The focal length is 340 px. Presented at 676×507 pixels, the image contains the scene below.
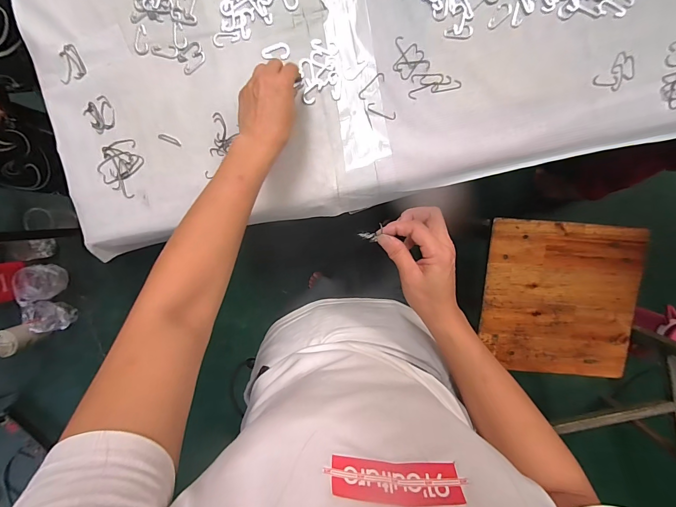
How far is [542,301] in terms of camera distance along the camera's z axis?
0.663 metres

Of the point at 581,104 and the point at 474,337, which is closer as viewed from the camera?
the point at 474,337

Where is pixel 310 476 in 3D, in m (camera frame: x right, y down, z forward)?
(-0.016, 0.130, 0.194)

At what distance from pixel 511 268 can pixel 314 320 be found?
423 mm

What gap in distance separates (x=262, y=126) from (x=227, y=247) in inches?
5.52

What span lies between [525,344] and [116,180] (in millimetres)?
780

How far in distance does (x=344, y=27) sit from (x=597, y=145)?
379 mm

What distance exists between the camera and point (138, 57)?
1.553 feet

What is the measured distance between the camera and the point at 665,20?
17.30 inches

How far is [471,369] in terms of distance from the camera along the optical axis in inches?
13.53

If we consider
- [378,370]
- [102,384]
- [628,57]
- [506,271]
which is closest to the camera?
[102,384]

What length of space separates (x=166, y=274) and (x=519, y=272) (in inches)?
24.30

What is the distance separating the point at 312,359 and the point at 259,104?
28.7 centimetres

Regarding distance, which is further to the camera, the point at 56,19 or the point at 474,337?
the point at 56,19

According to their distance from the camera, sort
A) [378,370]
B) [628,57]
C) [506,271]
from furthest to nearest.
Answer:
[506,271] > [628,57] > [378,370]

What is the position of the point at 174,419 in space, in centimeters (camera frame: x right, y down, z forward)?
(-11.3, 11.4, 22.9)

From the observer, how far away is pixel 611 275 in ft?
2.118

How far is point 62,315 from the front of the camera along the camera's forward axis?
1.246 meters

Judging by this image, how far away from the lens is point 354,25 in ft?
1.500

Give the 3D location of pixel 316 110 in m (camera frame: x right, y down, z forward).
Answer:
(-0.030, -0.200, 0.475)

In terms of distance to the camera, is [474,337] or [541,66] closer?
[474,337]

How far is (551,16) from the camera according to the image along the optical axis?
0.445 metres

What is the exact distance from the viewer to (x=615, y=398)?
1.310 meters
